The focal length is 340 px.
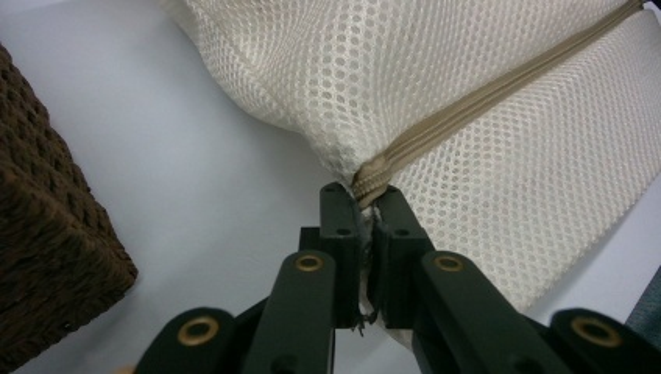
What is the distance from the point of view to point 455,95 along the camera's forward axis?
12.7 cm

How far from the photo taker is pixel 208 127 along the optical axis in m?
0.19

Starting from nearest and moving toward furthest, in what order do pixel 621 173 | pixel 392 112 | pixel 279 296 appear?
pixel 279 296, pixel 392 112, pixel 621 173

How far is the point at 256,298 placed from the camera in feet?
0.47

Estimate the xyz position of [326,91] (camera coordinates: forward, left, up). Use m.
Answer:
(0.094, 0.001, 0.027)

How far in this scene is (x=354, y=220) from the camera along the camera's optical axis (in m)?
0.09

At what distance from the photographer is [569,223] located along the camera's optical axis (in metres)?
0.13

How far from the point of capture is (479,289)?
0.203 ft

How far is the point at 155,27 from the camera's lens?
0.781 feet

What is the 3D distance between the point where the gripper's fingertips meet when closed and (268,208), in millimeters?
69

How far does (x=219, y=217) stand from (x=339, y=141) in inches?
3.71

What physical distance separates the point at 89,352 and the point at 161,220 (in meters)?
0.06

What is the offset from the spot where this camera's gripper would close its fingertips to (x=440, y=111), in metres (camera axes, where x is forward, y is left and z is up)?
(0.009, -0.030, 0.035)

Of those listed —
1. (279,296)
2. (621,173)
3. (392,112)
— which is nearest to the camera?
(279,296)

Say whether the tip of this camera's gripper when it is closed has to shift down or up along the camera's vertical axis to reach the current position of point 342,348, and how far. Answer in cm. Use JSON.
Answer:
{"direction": "down", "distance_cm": 5.8}

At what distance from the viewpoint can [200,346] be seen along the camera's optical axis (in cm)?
5.4

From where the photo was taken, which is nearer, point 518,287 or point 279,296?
point 279,296

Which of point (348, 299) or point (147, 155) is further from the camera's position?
point (147, 155)

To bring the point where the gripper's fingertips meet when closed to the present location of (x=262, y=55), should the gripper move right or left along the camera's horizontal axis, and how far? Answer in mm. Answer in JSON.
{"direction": "left", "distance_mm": 34}

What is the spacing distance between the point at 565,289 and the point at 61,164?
230mm

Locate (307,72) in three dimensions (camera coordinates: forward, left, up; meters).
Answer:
(0.095, 0.006, 0.032)

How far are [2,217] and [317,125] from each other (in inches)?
3.04

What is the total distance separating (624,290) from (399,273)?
0.16 meters

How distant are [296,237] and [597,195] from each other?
0.13m

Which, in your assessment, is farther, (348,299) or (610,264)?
(610,264)

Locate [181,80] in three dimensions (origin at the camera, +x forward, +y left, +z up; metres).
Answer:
(0.211, 0.094, 0.067)

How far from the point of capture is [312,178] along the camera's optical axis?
18.2 centimetres
